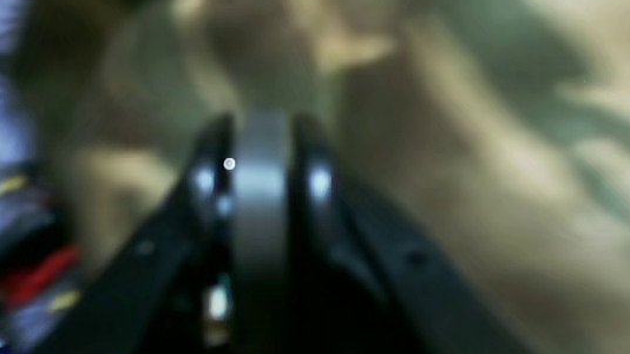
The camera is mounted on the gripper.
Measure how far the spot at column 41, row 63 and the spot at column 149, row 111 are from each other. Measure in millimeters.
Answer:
33 mm
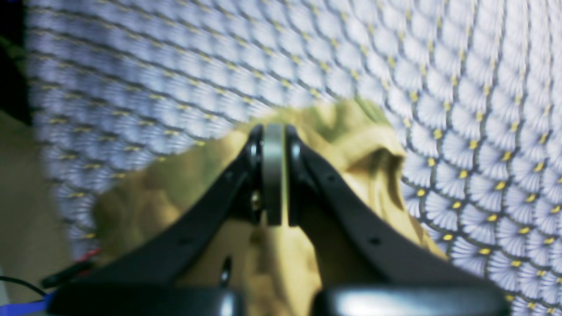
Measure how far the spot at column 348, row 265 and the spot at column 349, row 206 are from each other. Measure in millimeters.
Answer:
16 mm
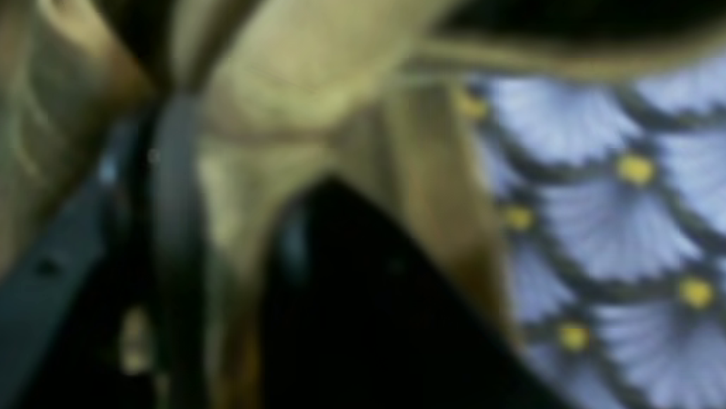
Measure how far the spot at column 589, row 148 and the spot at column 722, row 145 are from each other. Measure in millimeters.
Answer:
26 mm
